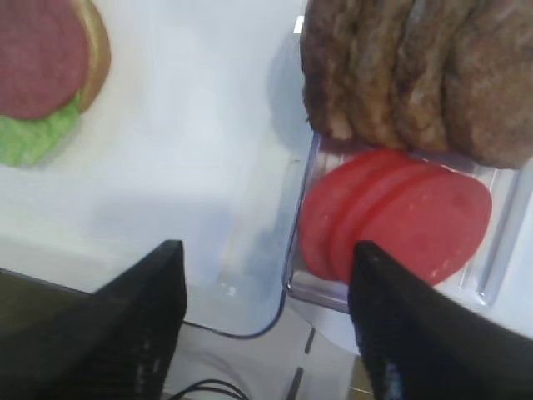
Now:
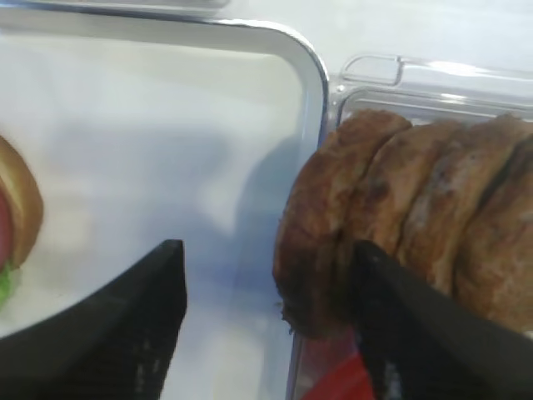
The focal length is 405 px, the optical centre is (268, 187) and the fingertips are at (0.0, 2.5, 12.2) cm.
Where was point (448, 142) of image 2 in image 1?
out of view
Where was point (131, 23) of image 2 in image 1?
out of view
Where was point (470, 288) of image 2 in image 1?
[455, 84]
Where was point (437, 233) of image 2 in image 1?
[430, 23]
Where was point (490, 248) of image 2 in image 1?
[471, 45]
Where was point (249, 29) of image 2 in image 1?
out of view
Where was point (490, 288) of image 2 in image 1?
[469, 79]
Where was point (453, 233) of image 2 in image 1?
[443, 28]
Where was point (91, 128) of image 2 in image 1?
out of view
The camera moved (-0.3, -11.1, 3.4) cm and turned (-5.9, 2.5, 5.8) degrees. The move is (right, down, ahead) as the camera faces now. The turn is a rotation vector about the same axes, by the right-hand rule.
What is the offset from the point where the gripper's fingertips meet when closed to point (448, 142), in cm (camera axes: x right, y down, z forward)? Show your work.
Same point in image 1: out of view, so can't triangulate
Depth ≈ 14.1 cm
Right of the camera = (x - centre x) × depth / focal length = (448 - 268) × 14.1 / 405 = 6.3 cm
Down from the camera = (y - centre y) × depth / focal length = (142 - 187) × 14.1 / 405 = -1.6 cm
From the fingertips = (right, down, depth) - fingertips = (6.3, -1.6, 14.1) - (0.0, 2.5, 12.2) = (6.3, -4.1, 1.9) cm
If I closed now, would that point be between the fingertips? no
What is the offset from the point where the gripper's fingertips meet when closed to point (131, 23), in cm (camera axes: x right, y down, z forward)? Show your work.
Same point in image 1: out of view, so can't triangulate
Depth ≈ 18.9 cm
Right of the camera = (x - centre x) × depth / focal length = (131 - 268) × 18.9 / 405 = -6.4 cm
Down from the camera = (y - centre y) × depth / focal length = (23 - 187) × 18.9 / 405 = -7.7 cm
From the fingertips = (right, down, depth) - fingertips = (-6.4, -7.7, 18.9) - (0.0, 2.5, 12.2) = (-6.4, -10.2, 6.7) cm
If I closed now, would that point be between the fingertips? no
